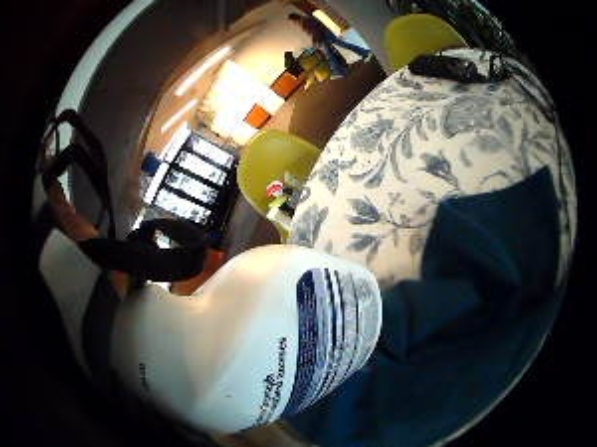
[request] what depth is the surface at column 359, row 151 at
Measure in cm. Number only.
[reply] 23.0
[request] How far off is the surface at column 393, row 112 from whoever took this picture? Measure in cm. Number only.
[reply] 19.5
[request] Distance between the surface at column 359, row 151 and the surface at column 311, row 187 please
Measure in cm. Number only.
[reply] 11.1
[request] Looking at this photo, what's the depth of the surface at column 317, row 175? Measure in cm. Number only.
[reply] 28.5
[request] What is the depth value of the surface at column 263, row 153? Measure in cm. Number only.
[reply] 59.1
[request] How far is it from the surface at column 389, row 114 over to the surface at column 393, row 112? Measure in cm. Number only.
[reply] 0.9
[request] Can you tell how far the surface at column 389, row 114 is from the camera? Measure in cm. Number only.
[reply] 20.2
